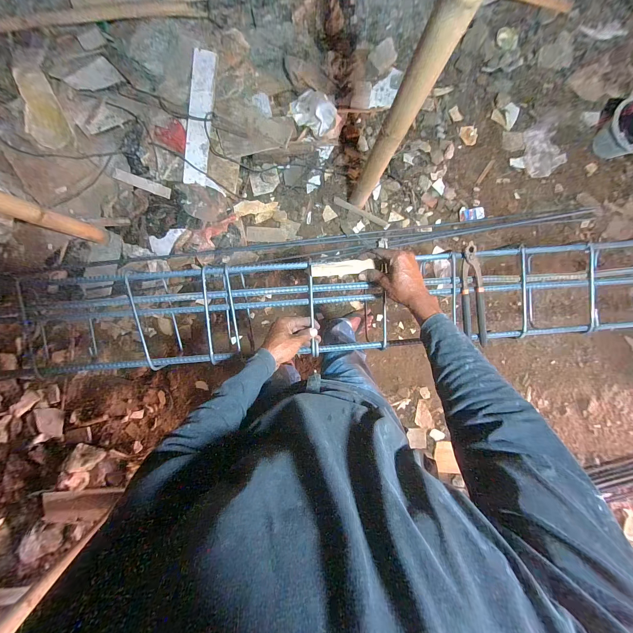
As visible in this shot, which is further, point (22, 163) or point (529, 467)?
point (22, 163)

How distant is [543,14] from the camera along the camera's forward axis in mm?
1338

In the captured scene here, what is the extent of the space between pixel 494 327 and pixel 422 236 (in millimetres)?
570

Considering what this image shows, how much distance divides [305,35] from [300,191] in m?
0.783

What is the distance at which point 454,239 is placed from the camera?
1327mm

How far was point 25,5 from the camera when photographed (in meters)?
1.193

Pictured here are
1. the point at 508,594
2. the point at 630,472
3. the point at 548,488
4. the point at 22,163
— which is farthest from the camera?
the point at 630,472

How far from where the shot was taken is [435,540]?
20.6cm

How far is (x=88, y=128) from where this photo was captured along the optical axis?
1.169m

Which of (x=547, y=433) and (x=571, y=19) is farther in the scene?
(x=571, y=19)

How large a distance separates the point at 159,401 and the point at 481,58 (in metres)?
2.391

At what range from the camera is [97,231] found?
1.291m

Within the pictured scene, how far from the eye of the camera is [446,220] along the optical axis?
1.337 meters

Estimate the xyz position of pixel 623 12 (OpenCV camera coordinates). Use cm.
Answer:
(156.2, -154.6, 137.3)

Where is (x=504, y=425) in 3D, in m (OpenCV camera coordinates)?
(0.235, 0.137, 0.338)

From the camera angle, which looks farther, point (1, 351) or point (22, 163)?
point (1, 351)

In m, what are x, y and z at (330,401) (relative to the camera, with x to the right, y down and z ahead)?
(0.020, 0.124, 0.395)

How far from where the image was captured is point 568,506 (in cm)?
25.6

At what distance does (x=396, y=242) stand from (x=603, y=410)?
4.125ft

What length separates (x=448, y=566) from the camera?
18.8 cm

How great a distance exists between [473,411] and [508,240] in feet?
4.339

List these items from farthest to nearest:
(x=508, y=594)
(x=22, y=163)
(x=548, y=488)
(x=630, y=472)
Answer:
(x=630, y=472) > (x=22, y=163) > (x=548, y=488) > (x=508, y=594)

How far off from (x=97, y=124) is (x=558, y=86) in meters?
2.181
